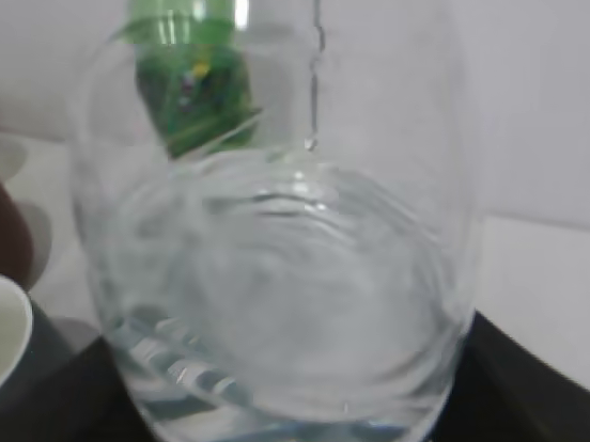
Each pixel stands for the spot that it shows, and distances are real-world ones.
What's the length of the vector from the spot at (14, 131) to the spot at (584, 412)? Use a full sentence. A straight line from the spot at (14, 131) to the spot at (584, 412) would be 52.6cm long.
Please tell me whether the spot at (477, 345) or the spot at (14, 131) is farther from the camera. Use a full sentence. Of the two, the spot at (477, 345) and the spot at (14, 131), the farther is the spot at (14, 131).
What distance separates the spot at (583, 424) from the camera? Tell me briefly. The depth at the spot at (583, 424) is 6.6cm.
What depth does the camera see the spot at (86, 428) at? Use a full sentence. The camera sees the spot at (86, 428) at a depth of 6.8cm.
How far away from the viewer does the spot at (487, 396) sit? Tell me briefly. The depth at the spot at (487, 396) is 7.8cm.
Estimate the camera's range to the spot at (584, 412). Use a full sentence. From the viewpoint of this photo, the spot at (584, 412) is 6.9cm away.
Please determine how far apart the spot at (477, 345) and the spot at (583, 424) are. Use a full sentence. The spot at (477, 345) and the spot at (583, 424) sit about 2.3cm from each other.
